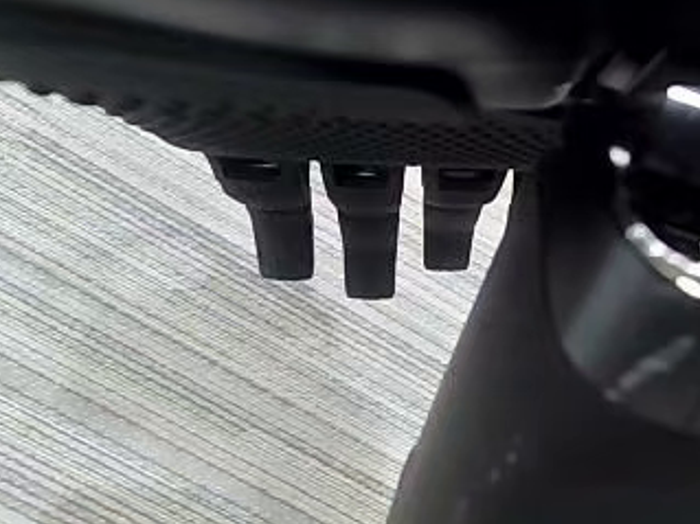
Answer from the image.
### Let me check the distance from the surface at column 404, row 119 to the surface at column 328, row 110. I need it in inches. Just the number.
0.3

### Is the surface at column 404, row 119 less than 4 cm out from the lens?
No

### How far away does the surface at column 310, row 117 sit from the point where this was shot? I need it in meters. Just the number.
0.074

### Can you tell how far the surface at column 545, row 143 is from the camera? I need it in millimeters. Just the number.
74

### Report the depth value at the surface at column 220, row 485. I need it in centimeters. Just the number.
61.8

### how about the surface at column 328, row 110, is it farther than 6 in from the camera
No

